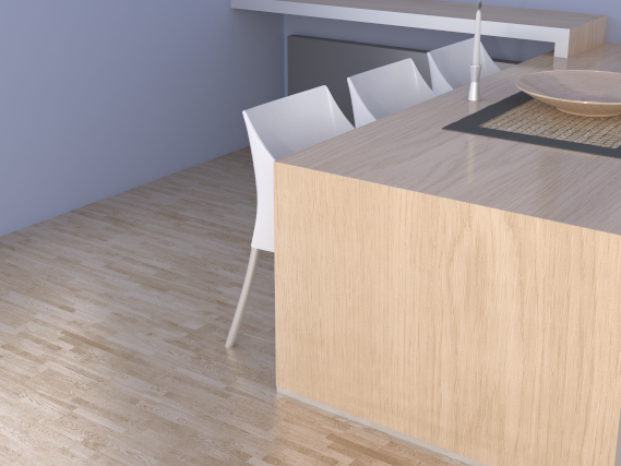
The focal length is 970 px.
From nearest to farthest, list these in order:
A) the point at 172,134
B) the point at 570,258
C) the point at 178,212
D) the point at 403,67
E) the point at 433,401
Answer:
1. the point at 570,258
2. the point at 433,401
3. the point at 403,67
4. the point at 178,212
5. the point at 172,134

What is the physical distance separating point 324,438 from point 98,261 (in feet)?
4.95

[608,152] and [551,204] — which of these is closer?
[551,204]

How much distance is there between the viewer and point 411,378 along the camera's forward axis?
8.54 ft

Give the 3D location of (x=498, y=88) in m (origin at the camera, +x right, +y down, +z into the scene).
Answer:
(0.68, -0.52, 3.49)

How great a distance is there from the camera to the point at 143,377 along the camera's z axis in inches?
118

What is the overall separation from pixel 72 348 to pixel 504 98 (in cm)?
168

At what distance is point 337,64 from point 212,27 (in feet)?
2.35

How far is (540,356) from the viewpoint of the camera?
2.35 metres

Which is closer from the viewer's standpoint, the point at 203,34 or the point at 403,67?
the point at 403,67

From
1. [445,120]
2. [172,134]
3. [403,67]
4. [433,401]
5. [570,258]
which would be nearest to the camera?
[570,258]

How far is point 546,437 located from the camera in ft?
7.92

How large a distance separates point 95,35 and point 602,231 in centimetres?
279

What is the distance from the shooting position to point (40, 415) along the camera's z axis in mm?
2797

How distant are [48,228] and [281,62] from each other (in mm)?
1849

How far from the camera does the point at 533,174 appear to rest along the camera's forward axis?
8.37 ft

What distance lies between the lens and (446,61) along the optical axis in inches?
157

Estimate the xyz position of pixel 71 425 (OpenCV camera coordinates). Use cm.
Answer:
(-67, 54, 275)

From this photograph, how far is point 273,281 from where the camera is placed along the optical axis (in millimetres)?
3663

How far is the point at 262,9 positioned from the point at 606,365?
312cm

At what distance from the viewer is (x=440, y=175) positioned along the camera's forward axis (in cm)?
254

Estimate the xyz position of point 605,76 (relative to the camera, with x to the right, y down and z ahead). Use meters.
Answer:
(1.03, -0.54, 3.35)

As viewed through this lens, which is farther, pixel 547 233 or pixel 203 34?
pixel 203 34
